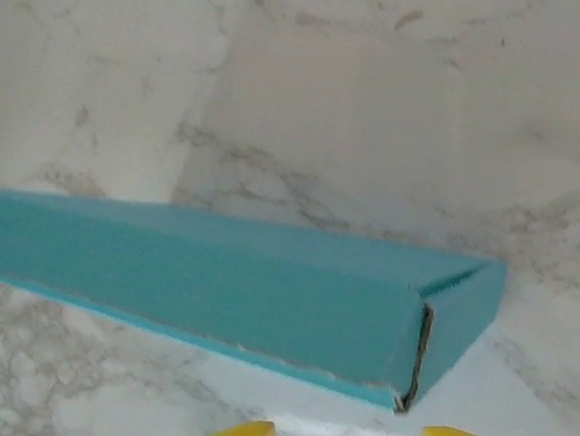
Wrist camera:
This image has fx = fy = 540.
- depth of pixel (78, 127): 37.4cm
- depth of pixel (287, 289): 14.3cm
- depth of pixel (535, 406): 23.3cm
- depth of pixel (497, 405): 24.1cm
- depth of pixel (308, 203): 29.1cm
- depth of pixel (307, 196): 29.1cm
